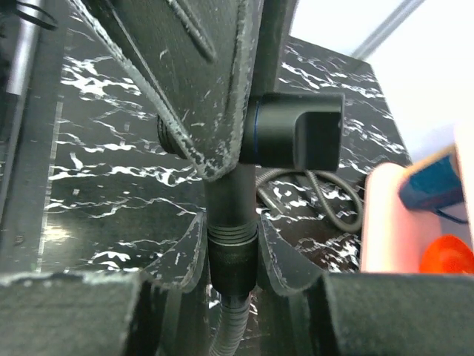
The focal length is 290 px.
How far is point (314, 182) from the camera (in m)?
0.471
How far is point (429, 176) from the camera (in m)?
0.486
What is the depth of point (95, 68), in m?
0.407
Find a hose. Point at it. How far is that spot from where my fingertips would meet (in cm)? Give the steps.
Where the fingertips would meet: pixel (236, 219), depth ≈ 14.9 cm
Hose: pixel (234, 307), depth ≈ 12.3 cm
Ahead = object depth - fingertip depth = 12.3 - 14.9 = -2.6 cm
Right of the fingertips ≈ -0.1 cm
Down from the fingertips ≈ 3.4 cm
Straight-line distance = √(ahead² + right² + down²) = √((-2.6)² + (-0.1)² + 3.4²) = 4.3 cm
